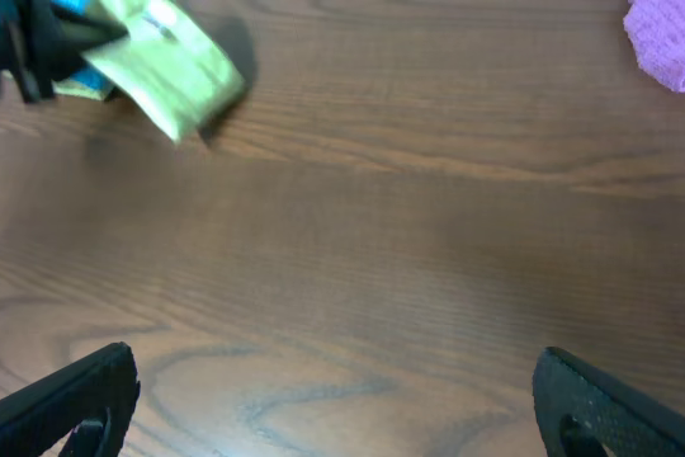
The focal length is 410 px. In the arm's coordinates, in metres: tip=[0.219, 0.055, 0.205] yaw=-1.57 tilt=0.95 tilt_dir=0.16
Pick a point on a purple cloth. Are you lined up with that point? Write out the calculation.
Purple cloth: pixel (681, 31)
Going straight down, the gripper lands at: (399, 426)
Gap right in the image ~ 0.262 m
Gap up in the image ~ 0.297 m
Image right, in the arm's axes = (cos(yaw), sin(yaw)) = (cos(-1.57), sin(-1.57)) = (0.001, -1.000)
Image up, in the arm's axes = (-sin(yaw), cos(yaw)) = (1.000, 0.001)
Move = gap right * image right + gap up * image up = 0.262 * (0.001, -1.000) + 0.297 * (1.000, 0.001) = (0.297, -0.262) m
Target = tip + move = (0.219, 0.055) + (0.297, -0.262) = (0.516, -0.207) m
Length of the move = sqrt(0.297**2 + (-0.262)**2) = 0.396 m
Lined up (within 0.02 m)? 0.396 >= 0.02, so no
